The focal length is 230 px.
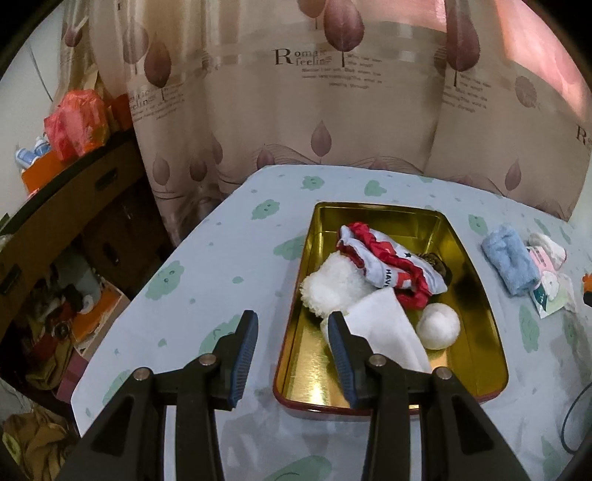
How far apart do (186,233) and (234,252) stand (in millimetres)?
464

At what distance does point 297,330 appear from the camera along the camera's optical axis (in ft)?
0.64

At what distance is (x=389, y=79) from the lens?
0.32m

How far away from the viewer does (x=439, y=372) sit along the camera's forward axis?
0.06 metres

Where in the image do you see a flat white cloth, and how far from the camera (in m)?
(389,329), 0.146 m

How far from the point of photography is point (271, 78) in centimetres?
39.1

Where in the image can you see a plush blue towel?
(513, 259)

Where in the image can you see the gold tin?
(481,281)

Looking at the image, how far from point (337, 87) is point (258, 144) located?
0.807 ft

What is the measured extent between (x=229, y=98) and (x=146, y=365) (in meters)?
0.53

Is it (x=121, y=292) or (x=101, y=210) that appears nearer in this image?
(x=101, y=210)

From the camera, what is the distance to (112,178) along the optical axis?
1.623 feet

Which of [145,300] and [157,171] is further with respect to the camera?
[157,171]

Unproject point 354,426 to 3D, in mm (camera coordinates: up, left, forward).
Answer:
(-130, -47, 132)

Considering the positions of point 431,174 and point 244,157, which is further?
point 244,157

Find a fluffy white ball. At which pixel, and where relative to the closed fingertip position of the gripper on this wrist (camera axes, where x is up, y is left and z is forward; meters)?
(439, 326), offset (-0.025, -0.122, 0.023)

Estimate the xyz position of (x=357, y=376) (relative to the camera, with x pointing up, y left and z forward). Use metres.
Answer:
(-0.043, -0.023, 0.070)

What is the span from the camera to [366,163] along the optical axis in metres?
0.48

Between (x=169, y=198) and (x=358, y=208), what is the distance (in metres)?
0.52

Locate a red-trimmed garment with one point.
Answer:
[385, 263]

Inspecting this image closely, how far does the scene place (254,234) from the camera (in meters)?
0.32

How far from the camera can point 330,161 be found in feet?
1.66
